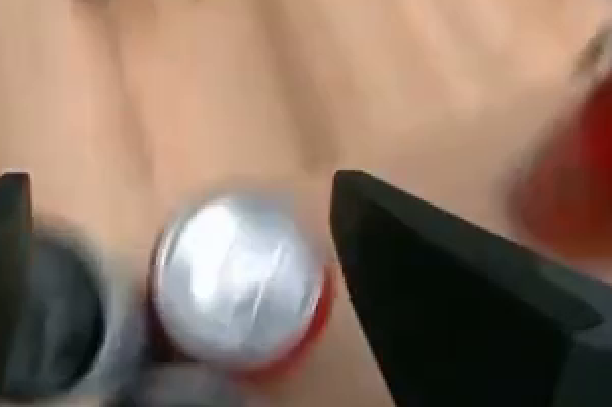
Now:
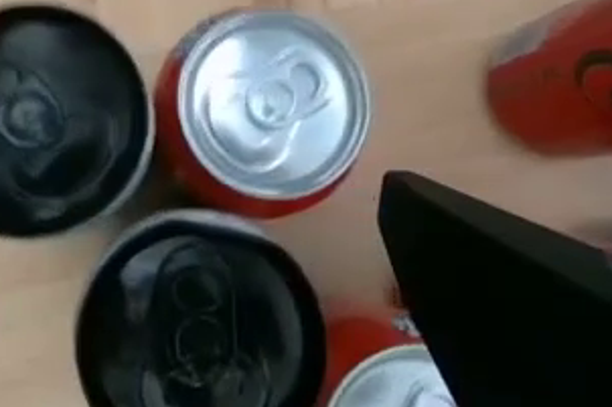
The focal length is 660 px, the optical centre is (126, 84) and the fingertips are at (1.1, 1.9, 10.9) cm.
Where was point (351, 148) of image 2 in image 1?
[315, 305]
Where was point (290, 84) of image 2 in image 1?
[257, 256]
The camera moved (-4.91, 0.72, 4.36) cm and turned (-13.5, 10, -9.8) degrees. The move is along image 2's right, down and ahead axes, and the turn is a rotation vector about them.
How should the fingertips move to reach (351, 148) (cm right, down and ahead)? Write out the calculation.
Match in image 1: (315, 305)
Lens distortion: small
Corrected for the turn = (315, 305) rotated by (13.5, -10, 9.8) degrees = (165, 155)
Shift in x = 165 − 351 = -186 px
Pixels from centre = 165 − 126 = 39 px
Depth = (focal length × move right − pixels from centre × move ahead) ÷ shift = (660 × (-4.91) − 39 × 4.36) ÷ (-186) = (-3240.6 − 170.04) ÷ (-186) = -3410.64 ÷ (-186) = 18.3 cm
Right of the camera = (x − centre x) × depth ÷ focal length = (351 − 126) × 18.3 ÷ 660 = 6.2 cm
Down from the camera = (y − centre y) × depth ÷ focal length = (148 − 84) × 18.3 ÷ 660 = 1.8 cm
From the fingertips = (right, down, depth) − fingertips = (6.2, 1.8, 18.3) − (1.1, 1.9, 10.9) = (5.1, -0.1, 7.4) cm
Between the fingers? no
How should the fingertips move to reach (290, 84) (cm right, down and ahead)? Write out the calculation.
Match in image 1: (257, 256)
Lens distortion: small
Corrected for the turn = (257, 256) rotated by (13.5, -10, 9.8) degrees = (121, 105)
Shift in x = 121 − 290 = -169 px
Pixels from centre = 121 − 126 = -5 px
Depth = (focal length × move right − pixels from centre × move ahead) ÷ shift = (660 × (-4.91) − (-5) × 4.36) ÷ (-169) = (-3240.6 − (-21.8)) ÷ (-169) = -3218.8 ÷ (-169) = 19.0 cm
Right of the camera = (x − centre x) × depth ÷ focal length = (290 − 126) × 19.0 ÷ 660 = 4.7 cm
Down from the camera = (y − centre y) × depth ÷ focal length = (84 − 84) × 19.0 ÷ 660 = 0.0 cm
From the fingertips = (right, down, depth) − fingertips = (4.7, 0.0, 19.0) − (1.1, 1.9, 10.9) = (3.6, -1.9, 8.1) cm
Between the fingers? no
